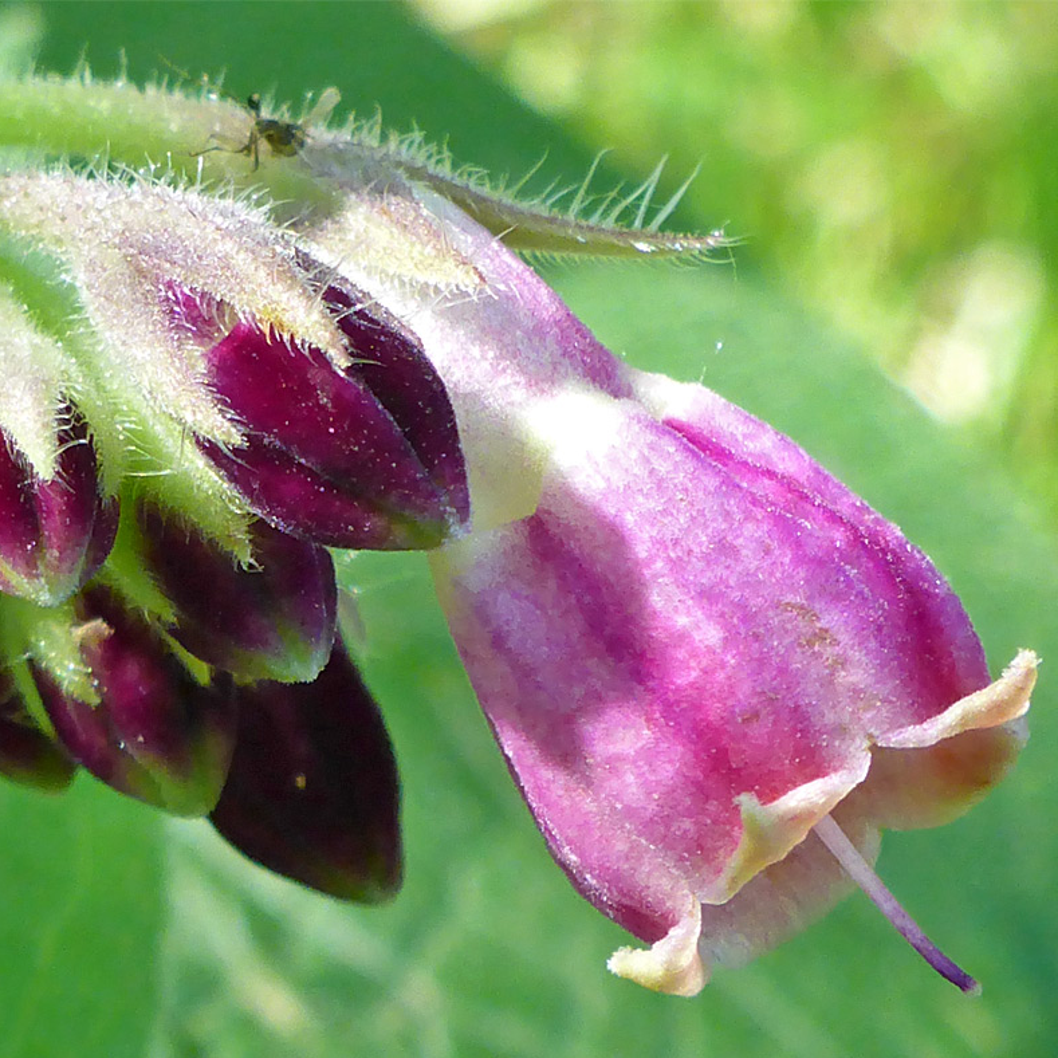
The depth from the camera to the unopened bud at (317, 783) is 0.052 m.
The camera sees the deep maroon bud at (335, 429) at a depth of 0.046 m.
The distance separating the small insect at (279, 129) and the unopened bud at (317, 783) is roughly 0.013 m.
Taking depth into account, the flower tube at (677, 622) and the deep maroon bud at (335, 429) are 0.007 m apart.
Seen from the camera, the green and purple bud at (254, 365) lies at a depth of 0.047 m.
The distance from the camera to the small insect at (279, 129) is 0.052 m.
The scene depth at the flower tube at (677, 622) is 0.047 m.
